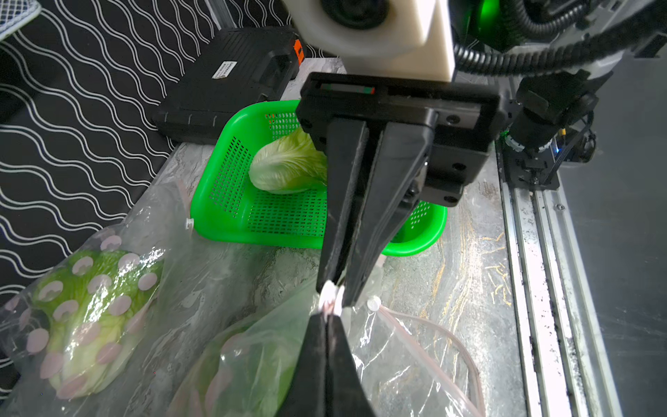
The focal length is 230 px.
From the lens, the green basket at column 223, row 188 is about 41.2 centimetres away.
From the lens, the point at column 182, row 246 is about 44.6 centimetres away.
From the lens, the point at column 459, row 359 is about 29.9 centimetres away.
